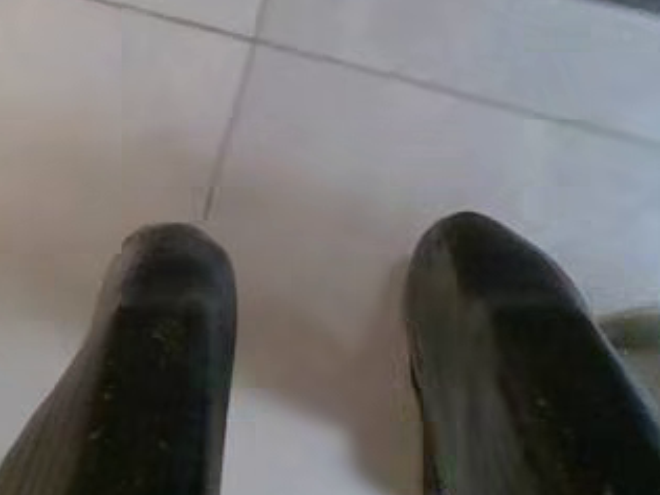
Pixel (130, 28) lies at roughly 657 mm from the camera.
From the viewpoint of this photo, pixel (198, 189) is 653 mm away.
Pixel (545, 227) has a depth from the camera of 645 mm.
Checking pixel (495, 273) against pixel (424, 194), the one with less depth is pixel (495, 273).
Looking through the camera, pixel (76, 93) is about 655 mm away.
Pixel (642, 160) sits 649 mm from the camera.
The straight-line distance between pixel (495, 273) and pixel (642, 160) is 609 mm.
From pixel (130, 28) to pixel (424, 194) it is 262 mm.
